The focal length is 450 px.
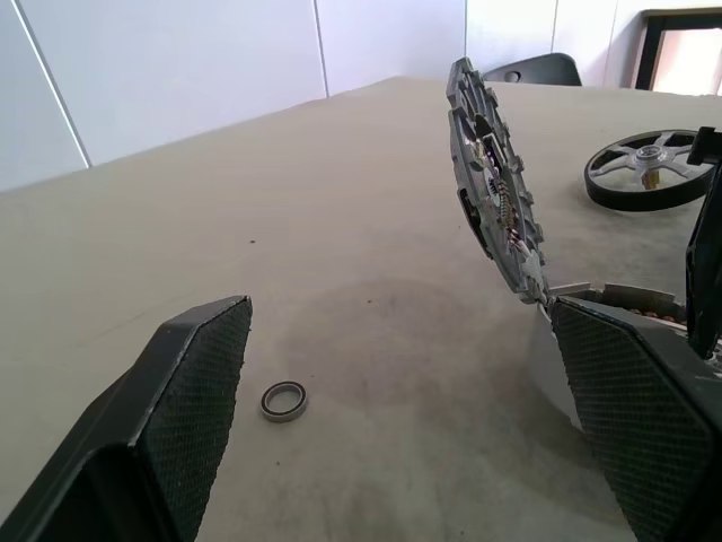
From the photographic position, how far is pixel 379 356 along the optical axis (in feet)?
0.71

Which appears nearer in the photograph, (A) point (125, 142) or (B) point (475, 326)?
(B) point (475, 326)

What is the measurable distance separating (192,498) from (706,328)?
15.2 centimetres

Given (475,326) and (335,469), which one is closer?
(335,469)

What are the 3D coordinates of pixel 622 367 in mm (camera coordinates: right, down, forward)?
(45, 16, 75)

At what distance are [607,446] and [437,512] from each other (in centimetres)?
8.6

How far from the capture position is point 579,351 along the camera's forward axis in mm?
90

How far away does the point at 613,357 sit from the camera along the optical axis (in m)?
0.08

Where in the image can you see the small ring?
(282,401)

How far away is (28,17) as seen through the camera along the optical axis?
18.76 inches

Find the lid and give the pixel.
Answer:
(492,186)

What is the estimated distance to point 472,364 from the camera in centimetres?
20.2

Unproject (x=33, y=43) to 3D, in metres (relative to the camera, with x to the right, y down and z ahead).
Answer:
(-0.364, -0.260, 0.486)

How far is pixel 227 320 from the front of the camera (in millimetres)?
90

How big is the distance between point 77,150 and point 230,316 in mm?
588

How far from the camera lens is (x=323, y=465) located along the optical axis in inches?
6.61

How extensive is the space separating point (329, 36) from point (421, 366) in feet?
2.34

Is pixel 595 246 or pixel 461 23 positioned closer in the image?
pixel 595 246

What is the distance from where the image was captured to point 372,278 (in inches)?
10.82
